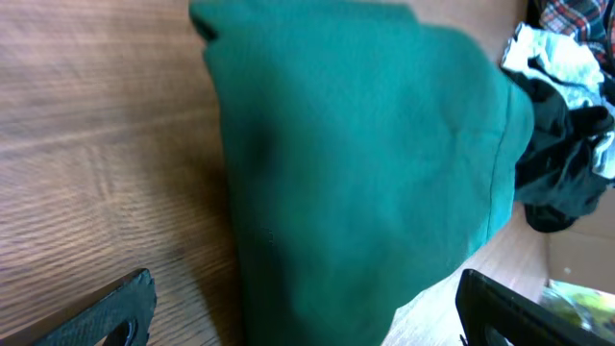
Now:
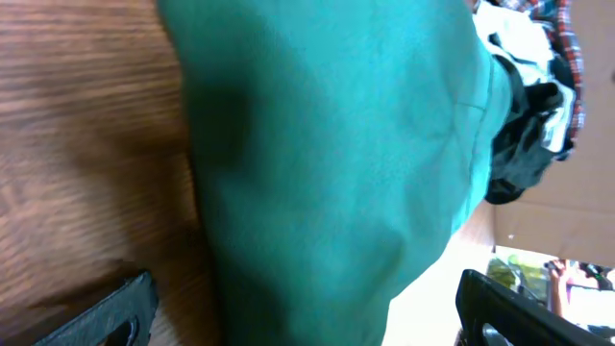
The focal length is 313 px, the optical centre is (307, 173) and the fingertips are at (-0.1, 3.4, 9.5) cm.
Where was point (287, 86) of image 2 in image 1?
[293, 119]
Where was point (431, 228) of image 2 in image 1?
[436, 240]
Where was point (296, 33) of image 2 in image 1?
[301, 79]
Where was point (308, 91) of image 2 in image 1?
[310, 123]
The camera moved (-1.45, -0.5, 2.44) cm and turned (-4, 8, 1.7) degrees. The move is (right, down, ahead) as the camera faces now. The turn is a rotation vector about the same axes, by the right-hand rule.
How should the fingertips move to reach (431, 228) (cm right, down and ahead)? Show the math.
Match in image 1: (436, 240)
Lens distortion: small
With the camera's turn undone = (436, 240) rotated by (4, -8, -1.7) degrees = (388, 212)
Disparity in x = 388 - 431 = -43 px
Pixels from centre = 388 - 307 = 81 px
Depth = (focal length × move right - pixels from centre × move ahead) / disparity = (313 × (-1.45) - 81 × 2.44) / (-43) = (-453.85 - 197.64) / (-43) = -651.49 / (-43) = 15.2 cm
Right of the camera = (x - centre x) × depth / focal length = (431 - 307) × 15.2 / 313 = 6.0 cm
Down from the camera = (y - centre y) × depth / focal length = (228 - 173) × 15.2 / 313 = 2.7 cm
Offset = (right, down, depth) - fingertips = (6.0, 2.7, 15.2) - (-0.1, 3.4, 9.5) = (6.1, -0.7, 5.7) cm
Between the fingers? no
